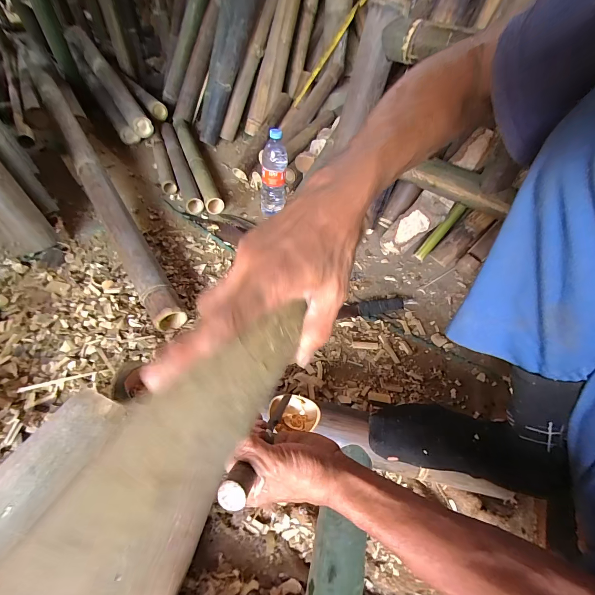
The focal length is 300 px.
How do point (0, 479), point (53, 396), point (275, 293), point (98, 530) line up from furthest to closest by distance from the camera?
1. point (53, 396)
2. point (0, 479)
3. point (275, 293)
4. point (98, 530)

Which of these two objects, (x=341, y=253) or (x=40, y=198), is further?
(x=40, y=198)

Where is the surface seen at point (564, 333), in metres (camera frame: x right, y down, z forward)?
(0.224, 0.030, 0.254)

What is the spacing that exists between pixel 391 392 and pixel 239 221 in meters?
0.631

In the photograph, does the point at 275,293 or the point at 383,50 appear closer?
the point at 275,293

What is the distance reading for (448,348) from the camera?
632mm

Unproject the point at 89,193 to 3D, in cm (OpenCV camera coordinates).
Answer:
(-54.9, -27.4, 80.0)

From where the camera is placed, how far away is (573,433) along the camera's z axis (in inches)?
11.95

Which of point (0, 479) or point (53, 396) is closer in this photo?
point (0, 479)

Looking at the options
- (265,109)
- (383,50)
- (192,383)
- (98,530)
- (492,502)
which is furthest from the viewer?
(265,109)

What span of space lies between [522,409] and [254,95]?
1341 mm

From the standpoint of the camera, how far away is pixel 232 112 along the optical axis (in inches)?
45.68

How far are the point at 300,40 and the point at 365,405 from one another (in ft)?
4.303

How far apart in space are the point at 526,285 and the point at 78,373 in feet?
2.264

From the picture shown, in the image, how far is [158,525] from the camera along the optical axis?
135mm

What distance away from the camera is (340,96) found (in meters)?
1.209

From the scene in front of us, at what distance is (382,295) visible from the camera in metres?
0.718

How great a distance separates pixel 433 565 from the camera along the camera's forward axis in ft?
0.781

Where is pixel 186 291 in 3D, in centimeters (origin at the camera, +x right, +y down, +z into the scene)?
(-26.4, -1.4, 71.8)

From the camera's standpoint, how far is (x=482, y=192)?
0.581 meters

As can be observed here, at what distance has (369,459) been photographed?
443 millimetres

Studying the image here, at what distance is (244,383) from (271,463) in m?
0.143

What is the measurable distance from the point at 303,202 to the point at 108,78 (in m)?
1.405
